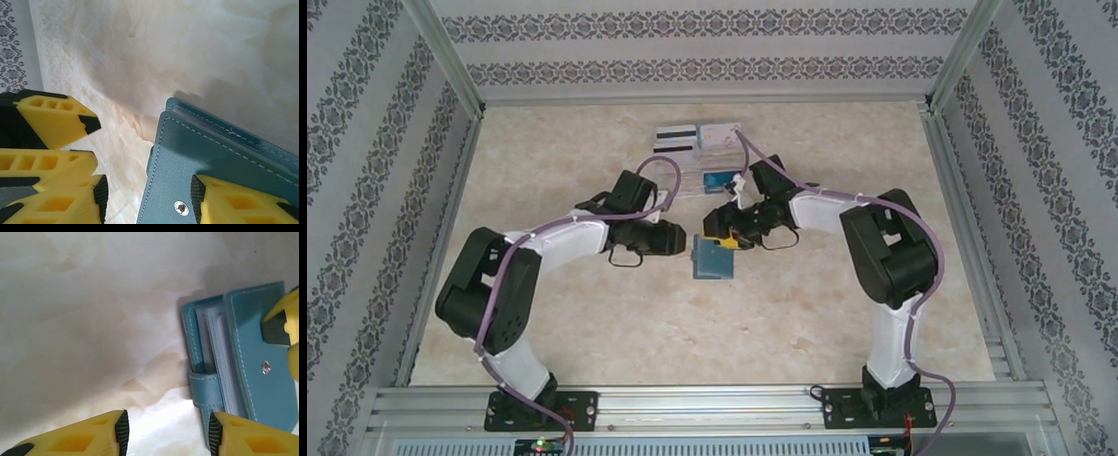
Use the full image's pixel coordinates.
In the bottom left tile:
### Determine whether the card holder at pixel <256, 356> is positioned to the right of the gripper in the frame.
Yes.

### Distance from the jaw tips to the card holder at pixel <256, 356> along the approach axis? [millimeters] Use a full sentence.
The card holder at pixel <256, 356> lies ahead of the gripper tips, along the gripper axis, by 47 millimeters.

